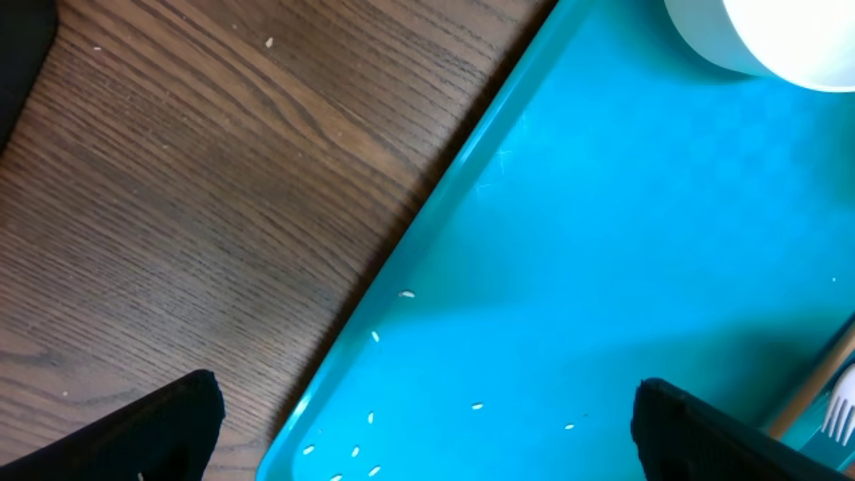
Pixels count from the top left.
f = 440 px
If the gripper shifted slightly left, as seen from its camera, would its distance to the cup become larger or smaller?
larger
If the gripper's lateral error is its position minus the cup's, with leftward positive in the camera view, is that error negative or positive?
positive
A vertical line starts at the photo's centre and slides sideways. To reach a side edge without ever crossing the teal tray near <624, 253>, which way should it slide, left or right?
left
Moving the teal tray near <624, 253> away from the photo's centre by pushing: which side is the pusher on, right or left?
left
